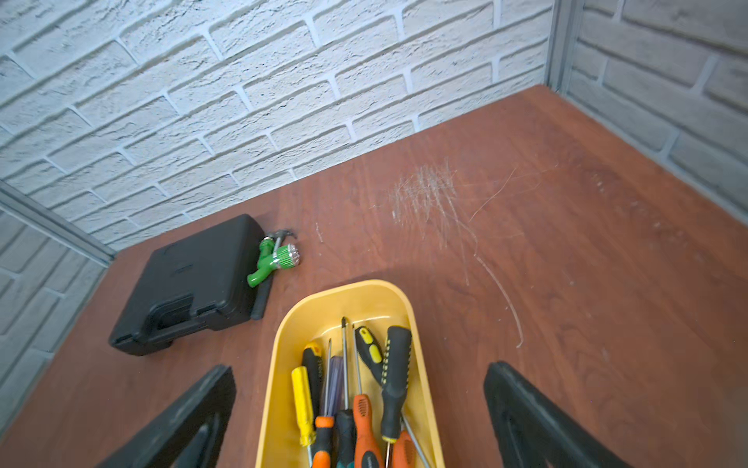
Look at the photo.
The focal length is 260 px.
According to the camera on the gripper, do we move up or down to point at the orange-and-grey screwdriver at [367, 449]?

down

For alignment with the glossy yellow plastic tub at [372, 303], would you move the gripper left or right?

right

would 10 cm of forward travel leave the gripper short of the glossy yellow plastic tub
Reply YES or NO.

YES

State the lateral offset of the orange-and-grey screwdriver at [367, 449] with respect to the gripper tips. (Unit: centimeters) Digits only. Use signs: + is right.

0.5

